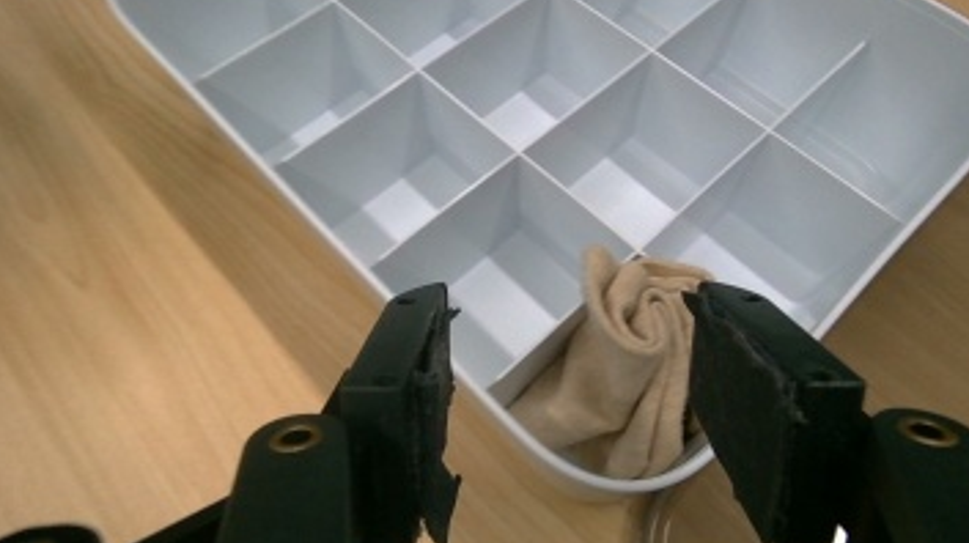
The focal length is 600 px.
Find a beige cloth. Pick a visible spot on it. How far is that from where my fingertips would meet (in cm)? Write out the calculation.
Where the fingertips would meet: at (567, 322), depth: about 11.2 cm
Beige cloth: at (632, 357), depth: about 17.7 cm
Forward = object depth - fingertip depth = 17.7 - 11.2 = 6.5 cm
Right of the fingertips: about 2.4 cm
Down from the fingertips: about 1.4 cm
Straight-line distance = sqrt(forward^2 + right^2 + down^2) = sqrt(6.5^2 + 2.4^2 + 1.4^2) = 7.1 cm
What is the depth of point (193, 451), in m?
0.242
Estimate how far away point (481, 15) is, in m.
0.332
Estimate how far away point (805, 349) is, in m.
0.076
